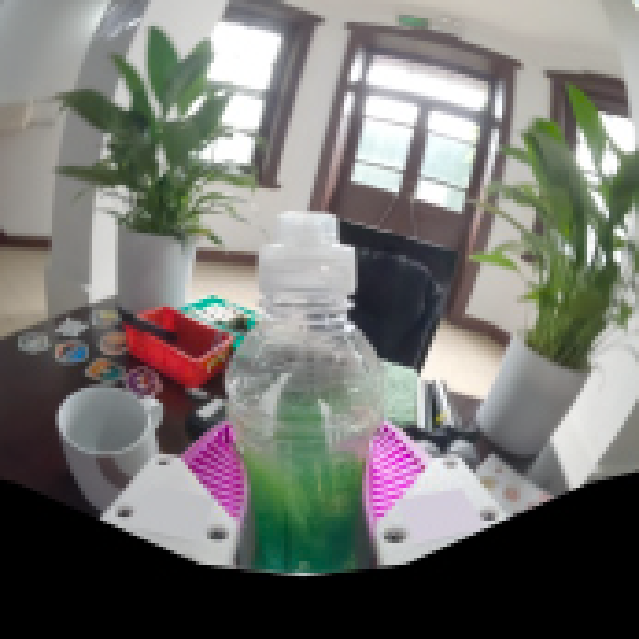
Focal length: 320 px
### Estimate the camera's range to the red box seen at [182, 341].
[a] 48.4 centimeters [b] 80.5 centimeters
[a] 48.4 centimeters

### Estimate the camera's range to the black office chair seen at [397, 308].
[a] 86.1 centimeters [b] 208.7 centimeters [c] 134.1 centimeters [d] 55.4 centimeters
[a] 86.1 centimeters

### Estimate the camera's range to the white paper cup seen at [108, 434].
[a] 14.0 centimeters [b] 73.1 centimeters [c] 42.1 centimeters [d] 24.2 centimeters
[d] 24.2 centimeters

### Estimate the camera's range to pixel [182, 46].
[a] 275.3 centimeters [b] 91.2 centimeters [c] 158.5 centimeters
[b] 91.2 centimeters

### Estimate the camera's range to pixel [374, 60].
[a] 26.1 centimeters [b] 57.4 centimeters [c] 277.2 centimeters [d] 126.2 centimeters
[c] 277.2 centimeters

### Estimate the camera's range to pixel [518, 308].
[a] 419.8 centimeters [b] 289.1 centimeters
[b] 289.1 centimeters

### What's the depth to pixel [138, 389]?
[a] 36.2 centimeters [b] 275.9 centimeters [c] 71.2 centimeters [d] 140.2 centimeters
[a] 36.2 centimeters

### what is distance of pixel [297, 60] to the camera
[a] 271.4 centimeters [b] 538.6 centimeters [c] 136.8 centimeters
[a] 271.4 centimeters

